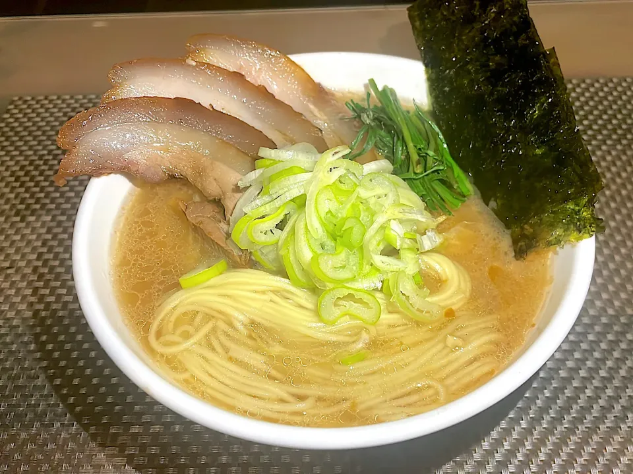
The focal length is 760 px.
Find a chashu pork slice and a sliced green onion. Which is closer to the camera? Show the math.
Chashu pork slice: pixel (213, 95), depth ≈ 34.2 cm
Sliced green onion: pixel (348, 305), depth ≈ 30.4 cm
Depths: 30.4 < 34.2
Closer to the camera: sliced green onion
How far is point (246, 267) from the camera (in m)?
0.323
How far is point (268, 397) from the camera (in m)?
0.289
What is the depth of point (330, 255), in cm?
29.7
